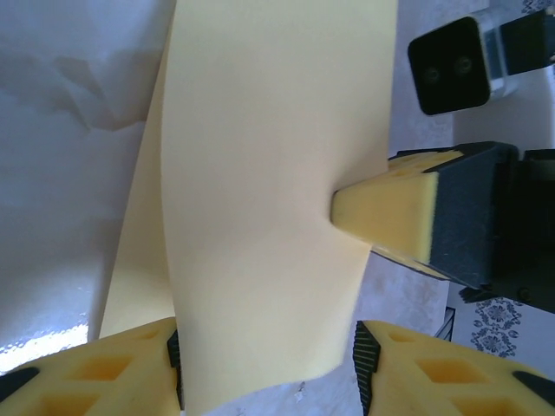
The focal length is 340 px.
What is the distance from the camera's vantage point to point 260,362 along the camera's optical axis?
0.124 metres

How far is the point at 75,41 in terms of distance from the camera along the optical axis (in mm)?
99

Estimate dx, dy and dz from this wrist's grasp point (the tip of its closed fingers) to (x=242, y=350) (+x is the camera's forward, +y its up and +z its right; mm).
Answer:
(26, -15, -11)

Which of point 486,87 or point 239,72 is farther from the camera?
point 486,87

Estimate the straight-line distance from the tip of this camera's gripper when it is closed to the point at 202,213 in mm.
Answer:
48

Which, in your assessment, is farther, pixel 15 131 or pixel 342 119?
pixel 342 119

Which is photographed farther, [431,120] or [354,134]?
[431,120]

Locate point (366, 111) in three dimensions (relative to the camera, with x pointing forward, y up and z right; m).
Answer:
(0.143, 0.042, 0.040)

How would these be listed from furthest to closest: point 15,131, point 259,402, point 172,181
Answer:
1. point 259,402
2. point 172,181
3. point 15,131

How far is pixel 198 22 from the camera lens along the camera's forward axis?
12.3cm

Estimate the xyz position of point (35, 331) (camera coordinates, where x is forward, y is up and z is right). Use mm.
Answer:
(101, -36, -71)

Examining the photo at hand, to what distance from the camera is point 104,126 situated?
0.357 ft

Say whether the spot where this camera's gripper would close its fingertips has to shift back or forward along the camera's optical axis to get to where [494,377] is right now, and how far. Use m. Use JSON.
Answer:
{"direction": "back", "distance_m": 0.032}

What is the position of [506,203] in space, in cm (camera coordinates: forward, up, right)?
(14.7, 0.3, 10.2)

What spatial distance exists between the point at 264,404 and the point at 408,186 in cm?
15.5

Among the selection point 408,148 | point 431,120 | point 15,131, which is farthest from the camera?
point 431,120

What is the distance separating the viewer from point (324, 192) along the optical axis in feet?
0.451

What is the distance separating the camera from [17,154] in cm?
9.2

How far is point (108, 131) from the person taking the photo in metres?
0.110

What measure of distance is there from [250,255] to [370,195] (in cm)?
5.2

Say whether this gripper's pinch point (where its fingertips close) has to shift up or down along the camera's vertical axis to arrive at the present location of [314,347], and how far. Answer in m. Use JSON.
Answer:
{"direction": "down", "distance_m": 0.021}

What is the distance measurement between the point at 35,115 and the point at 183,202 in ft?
0.159

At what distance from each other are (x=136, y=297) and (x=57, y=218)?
41 mm

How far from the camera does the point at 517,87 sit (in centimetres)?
15.7

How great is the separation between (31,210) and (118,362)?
0.055 meters

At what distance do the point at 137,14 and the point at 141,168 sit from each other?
51mm

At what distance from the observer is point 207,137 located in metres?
0.120
